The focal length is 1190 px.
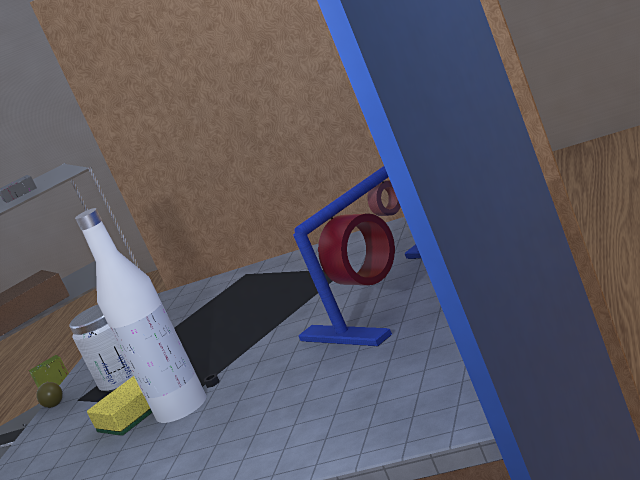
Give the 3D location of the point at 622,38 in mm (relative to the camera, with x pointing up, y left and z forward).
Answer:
(789, -1184, 4675)

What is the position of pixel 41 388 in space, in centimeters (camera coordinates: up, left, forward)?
(-22.7, 42.6, 182.8)

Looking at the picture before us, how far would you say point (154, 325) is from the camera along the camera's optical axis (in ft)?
5.161

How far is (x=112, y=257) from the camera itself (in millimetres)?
1560

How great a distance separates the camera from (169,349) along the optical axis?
1587 mm

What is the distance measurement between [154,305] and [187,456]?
21.0 centimetres

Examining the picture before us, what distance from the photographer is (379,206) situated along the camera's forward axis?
1.683 m

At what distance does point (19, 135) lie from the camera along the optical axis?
553.8cm

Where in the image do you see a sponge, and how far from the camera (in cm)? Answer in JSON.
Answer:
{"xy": [120, 409], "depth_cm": 162.9}

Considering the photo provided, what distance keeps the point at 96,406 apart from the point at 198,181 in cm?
71.7

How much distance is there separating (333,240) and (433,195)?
401 mm

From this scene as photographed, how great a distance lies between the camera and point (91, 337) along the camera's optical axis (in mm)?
1765

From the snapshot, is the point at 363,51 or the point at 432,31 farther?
the point at 432,31

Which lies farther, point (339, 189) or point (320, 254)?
point (339, 189)

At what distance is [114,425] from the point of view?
1629mm

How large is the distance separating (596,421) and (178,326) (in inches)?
26.92

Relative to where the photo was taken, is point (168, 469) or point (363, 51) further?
point (168, 469)

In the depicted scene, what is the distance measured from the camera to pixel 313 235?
2.286m
